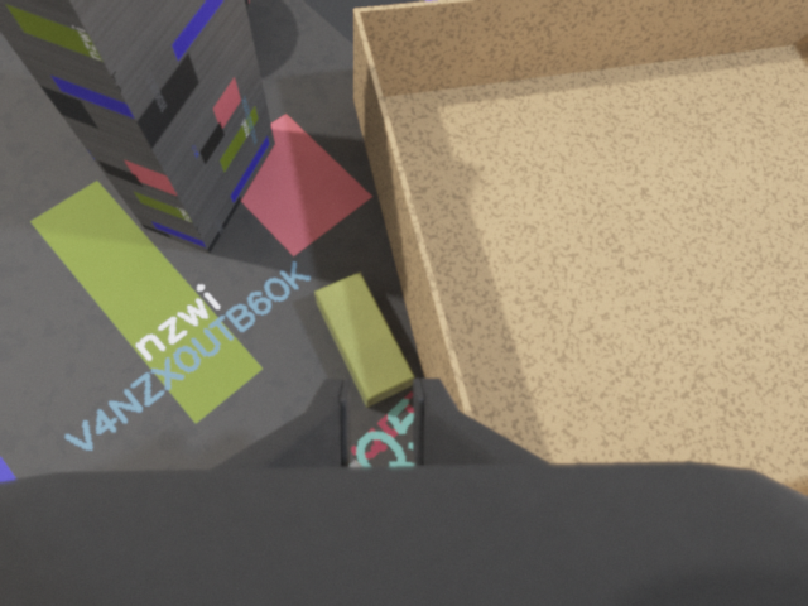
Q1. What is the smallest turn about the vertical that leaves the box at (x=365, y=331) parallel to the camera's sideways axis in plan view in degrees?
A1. 63

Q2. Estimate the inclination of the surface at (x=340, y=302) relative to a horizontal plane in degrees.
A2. 0

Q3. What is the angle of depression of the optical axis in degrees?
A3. 68

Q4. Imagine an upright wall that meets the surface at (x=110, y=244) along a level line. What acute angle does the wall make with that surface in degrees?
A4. 90

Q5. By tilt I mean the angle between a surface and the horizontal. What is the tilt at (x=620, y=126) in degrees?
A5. 0

